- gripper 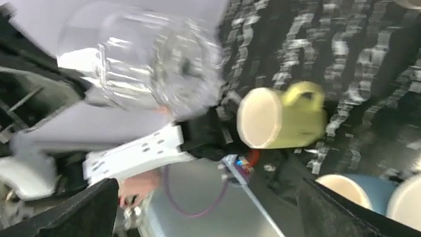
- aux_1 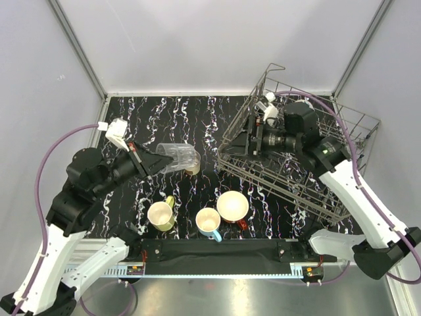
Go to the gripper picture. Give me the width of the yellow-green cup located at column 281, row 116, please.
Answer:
about 8.4 cm
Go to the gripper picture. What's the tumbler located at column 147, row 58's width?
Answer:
about 6.8 cm
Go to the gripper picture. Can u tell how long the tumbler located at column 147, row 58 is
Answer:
about 12.0 cm
